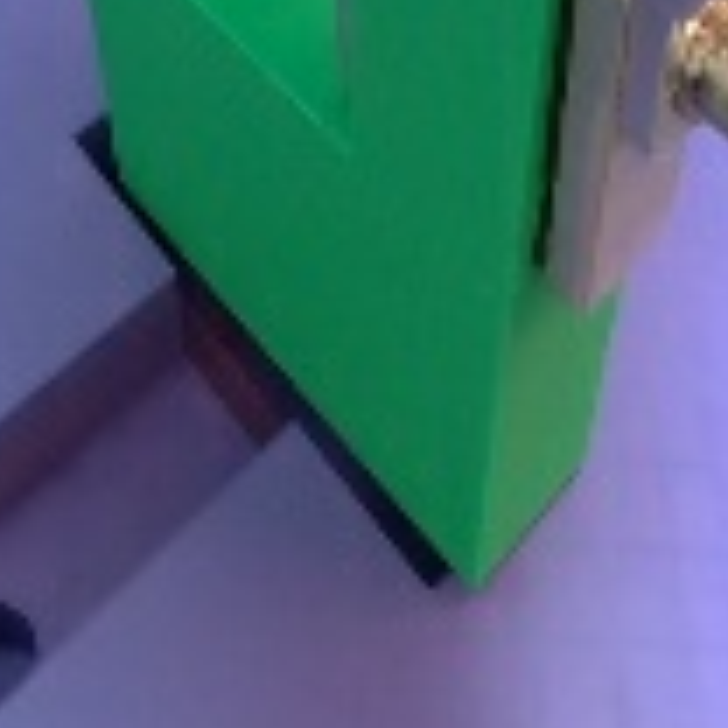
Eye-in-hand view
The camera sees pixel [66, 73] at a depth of 9.3 inches.
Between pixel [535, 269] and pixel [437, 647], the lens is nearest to pixel [535, 269].
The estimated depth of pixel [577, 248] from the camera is 5.2 inches.
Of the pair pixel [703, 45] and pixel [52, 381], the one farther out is pixel [52, 381].
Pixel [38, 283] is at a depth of 8.3 inches.
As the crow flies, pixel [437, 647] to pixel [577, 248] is 2.7 inches.
